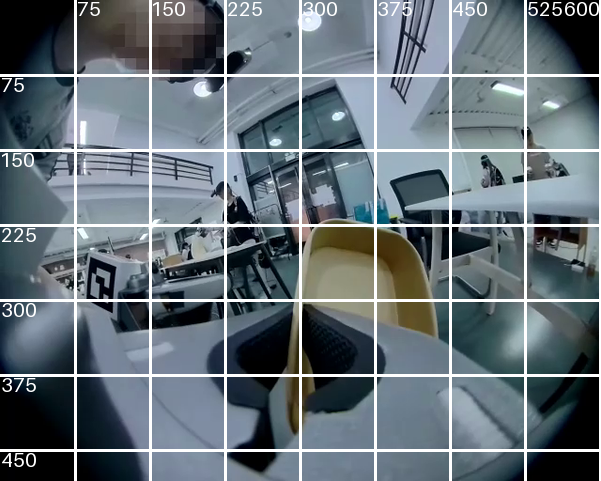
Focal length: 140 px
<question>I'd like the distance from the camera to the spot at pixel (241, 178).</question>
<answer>12.7 feet</answer>
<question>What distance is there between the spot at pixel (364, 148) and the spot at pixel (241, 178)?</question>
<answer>11.3 feet</answer>
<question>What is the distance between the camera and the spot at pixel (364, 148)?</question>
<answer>9.7 feet</answer>
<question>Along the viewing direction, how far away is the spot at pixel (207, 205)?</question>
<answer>14.7 feet</answer>
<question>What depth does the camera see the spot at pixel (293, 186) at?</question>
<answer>12.0 feet</answer>
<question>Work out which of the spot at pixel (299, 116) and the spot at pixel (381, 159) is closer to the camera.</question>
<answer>the spot at pixel (381, 159)</answer>
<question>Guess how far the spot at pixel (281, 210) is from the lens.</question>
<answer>12.4 feet</answer>
